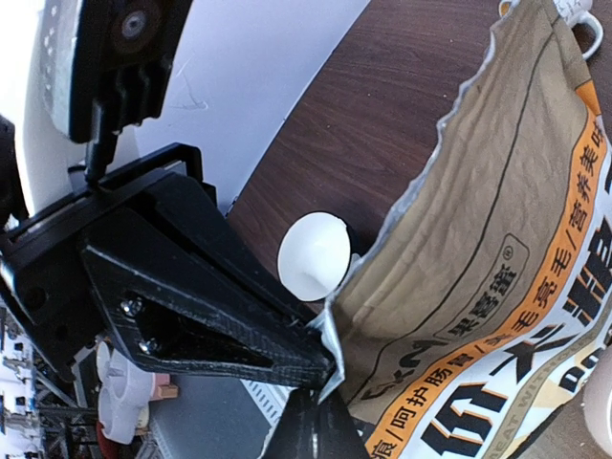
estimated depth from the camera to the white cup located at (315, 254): 17 inches
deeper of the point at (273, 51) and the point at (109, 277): The point at (273, 51)
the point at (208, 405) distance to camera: 21 inches
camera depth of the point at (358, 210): 18 inches
